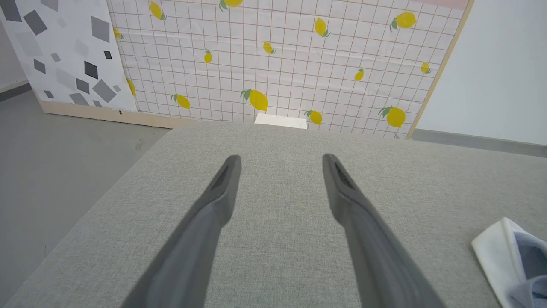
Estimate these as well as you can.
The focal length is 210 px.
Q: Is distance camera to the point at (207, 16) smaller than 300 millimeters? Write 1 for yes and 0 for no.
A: 0
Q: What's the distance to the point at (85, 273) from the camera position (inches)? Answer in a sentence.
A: Seen from the camera, the point at (85, 273) lies at a depth of 6.9 inches.
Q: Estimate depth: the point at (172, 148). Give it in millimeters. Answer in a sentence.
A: Relative to the camera, the point at (172, 148) sits at a depth of 340 millimeters.
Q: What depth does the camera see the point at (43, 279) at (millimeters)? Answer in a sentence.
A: From the lens, the point at (43, 279) is about 170 millimeters away.
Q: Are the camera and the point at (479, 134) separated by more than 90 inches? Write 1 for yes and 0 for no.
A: 0
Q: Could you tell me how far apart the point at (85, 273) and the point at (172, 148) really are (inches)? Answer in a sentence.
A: The vector from the point at (85, 273) to the point at (172, 148) has a length of 7.8 inches.
